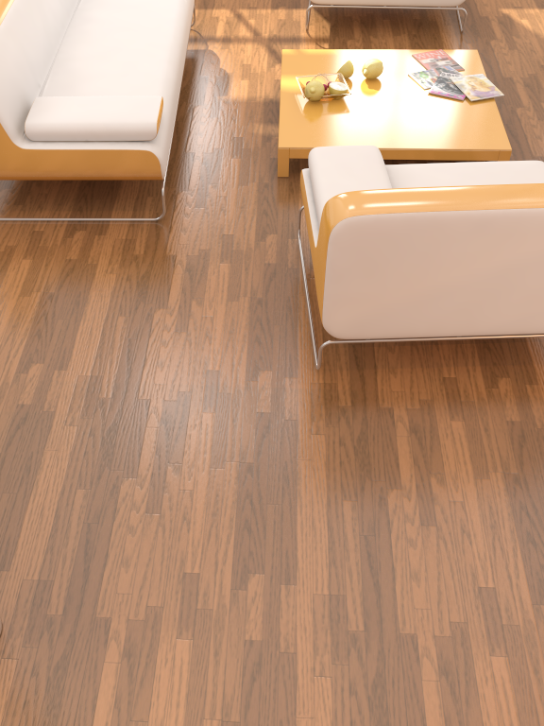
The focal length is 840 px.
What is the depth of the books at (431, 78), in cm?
408.6
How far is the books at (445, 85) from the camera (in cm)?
401.0
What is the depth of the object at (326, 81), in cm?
398.2
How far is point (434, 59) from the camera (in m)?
4.20
